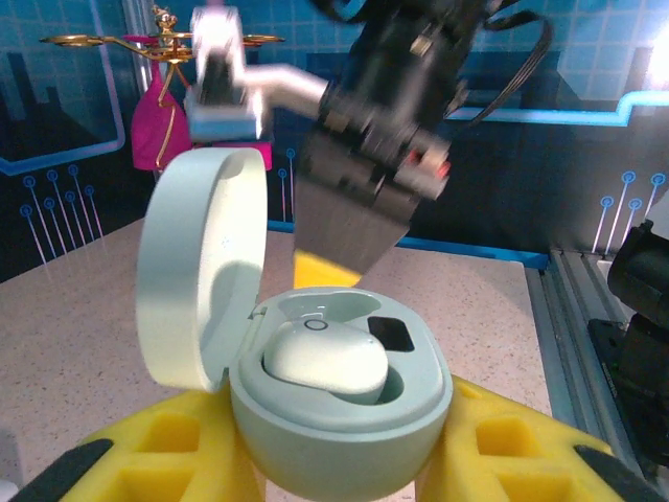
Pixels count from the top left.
[request] If you stretched a string from the surface at (x=437, y=438) straight to the surface at (x=485, y=283), how long would it be?
[reply] 52.8 centimetres.
[request] Find which of the surface at (x=350, y=172) and the surface at (x=485, y=283) lies farther from the camera.
[reply] The surface at (x=485, y=283).
[request] How far into the scene is the surface at (x=422, y=28), counting from the camera?
[reply] 19.0 centimetres.
[request] i need the depth for the surface at (x=228, y=371)
[reply] 7.3 centimetres.
[request] Relative to the surface at (x=437, y=438), how far back does the surface at (x=314, y=204) sit?
[reply] 12.5 centimetres.
[request] Can you tell how far the surface at (x=585, y=349) is from the camera?
[reply] 43.1 centimetres.
